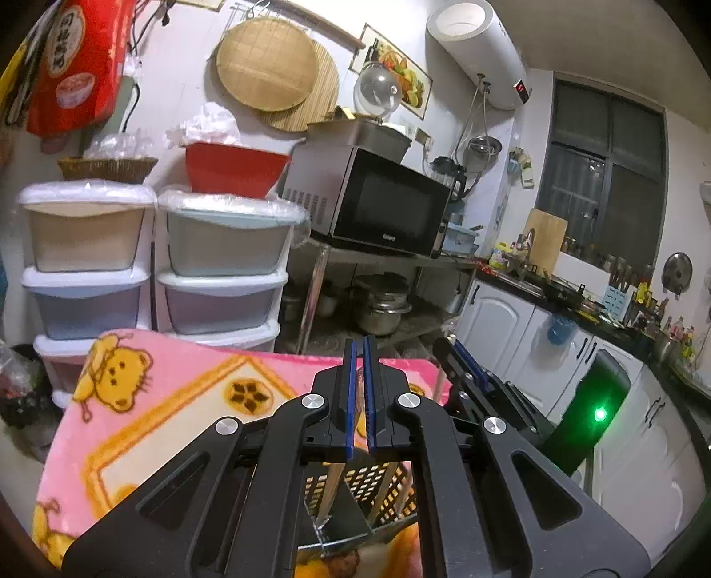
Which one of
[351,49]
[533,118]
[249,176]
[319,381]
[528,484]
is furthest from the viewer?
[533,118]

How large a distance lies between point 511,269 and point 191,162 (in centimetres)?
197.8

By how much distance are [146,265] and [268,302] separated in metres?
0.342

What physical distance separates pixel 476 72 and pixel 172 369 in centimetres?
195.3

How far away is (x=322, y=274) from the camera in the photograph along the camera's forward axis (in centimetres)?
70.6

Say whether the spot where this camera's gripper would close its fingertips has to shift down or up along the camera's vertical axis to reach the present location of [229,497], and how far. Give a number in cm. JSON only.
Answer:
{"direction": "down", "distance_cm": 1.8}

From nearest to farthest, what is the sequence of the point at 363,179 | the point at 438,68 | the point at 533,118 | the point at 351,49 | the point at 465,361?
1. the point at 465,361
2. the point at 363,179
3. the point at 351,49
4. the point at 438,68
5. the point at 533,118

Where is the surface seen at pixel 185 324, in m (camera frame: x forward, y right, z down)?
(0.571, -0.415, 0.100)

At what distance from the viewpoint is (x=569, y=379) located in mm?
1142

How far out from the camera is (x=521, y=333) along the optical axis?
136.5 centimetres

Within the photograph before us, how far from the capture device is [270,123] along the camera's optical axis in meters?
0.786

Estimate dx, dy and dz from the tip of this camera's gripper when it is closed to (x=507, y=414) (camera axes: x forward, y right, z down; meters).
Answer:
(0.040, 0.118, 0.067)

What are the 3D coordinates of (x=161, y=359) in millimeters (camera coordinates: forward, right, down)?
(415, -370, 147)

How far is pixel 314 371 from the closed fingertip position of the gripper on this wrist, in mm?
460

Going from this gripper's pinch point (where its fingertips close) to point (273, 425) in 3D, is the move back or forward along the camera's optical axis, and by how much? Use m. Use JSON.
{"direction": "back", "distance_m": 0.063}

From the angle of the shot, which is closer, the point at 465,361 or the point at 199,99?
the point at 465,361

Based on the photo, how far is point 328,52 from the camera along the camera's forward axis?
0.773m

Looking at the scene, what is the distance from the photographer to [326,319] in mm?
1100

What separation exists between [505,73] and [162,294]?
1.962 metres

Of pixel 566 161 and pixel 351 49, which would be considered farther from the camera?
pixel 566 161

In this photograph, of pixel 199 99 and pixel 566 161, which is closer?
pixel 199 99

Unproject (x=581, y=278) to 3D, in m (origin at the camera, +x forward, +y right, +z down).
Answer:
(1.480, 1.639, -0.038)

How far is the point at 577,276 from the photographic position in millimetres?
1506

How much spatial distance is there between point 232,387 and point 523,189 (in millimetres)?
2238

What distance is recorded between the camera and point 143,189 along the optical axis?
0.399m

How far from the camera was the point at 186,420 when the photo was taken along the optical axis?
324mm

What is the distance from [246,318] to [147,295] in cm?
27.2
